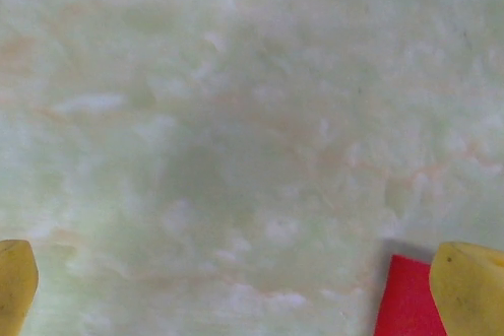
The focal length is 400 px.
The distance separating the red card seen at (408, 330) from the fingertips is 0.124 m.
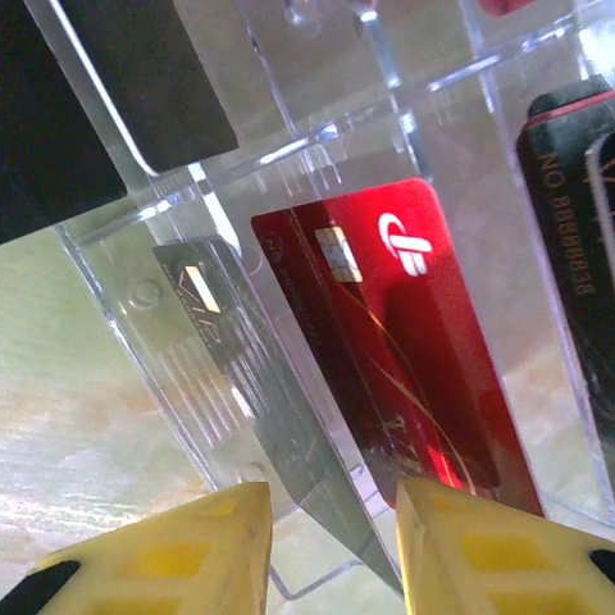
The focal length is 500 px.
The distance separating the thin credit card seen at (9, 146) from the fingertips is 0.085 m.
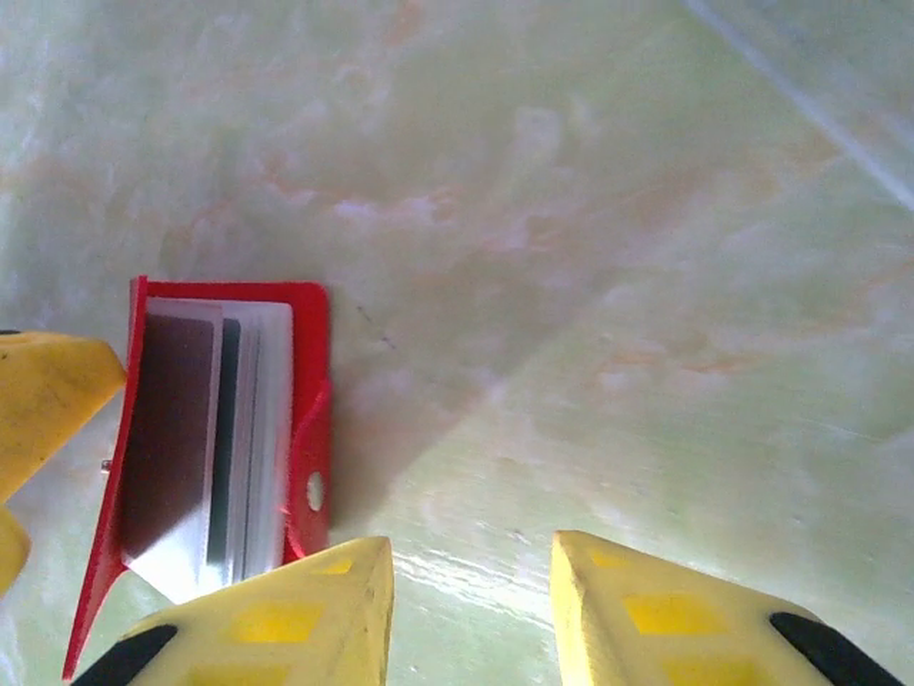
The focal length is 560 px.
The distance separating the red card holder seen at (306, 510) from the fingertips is 0.086 m.
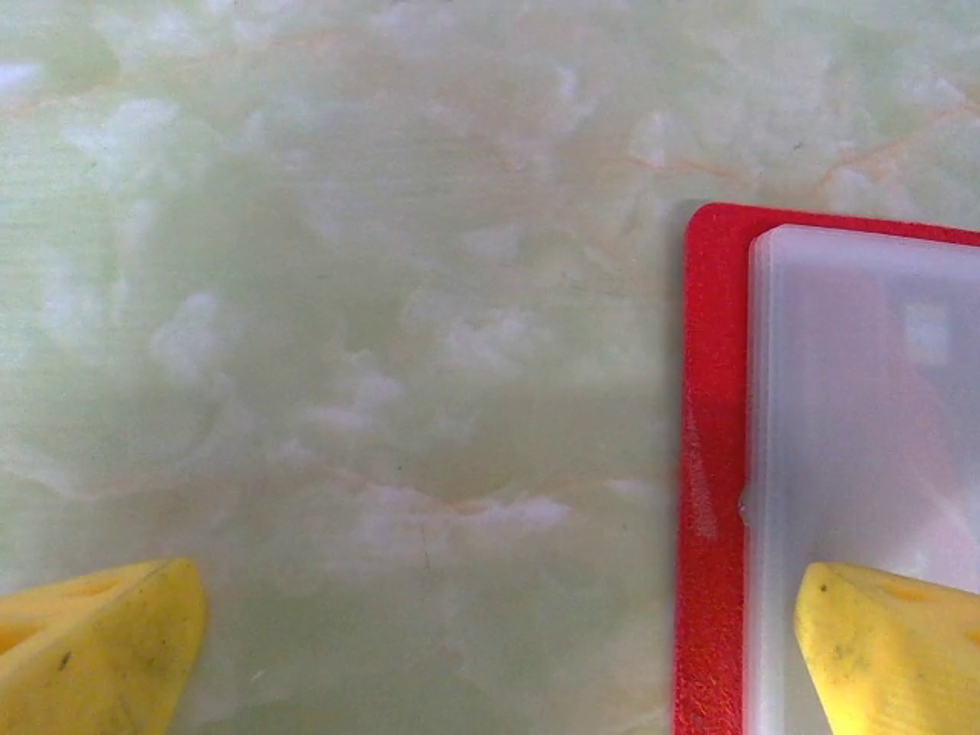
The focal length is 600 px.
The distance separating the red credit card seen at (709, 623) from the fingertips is 0.039 m.
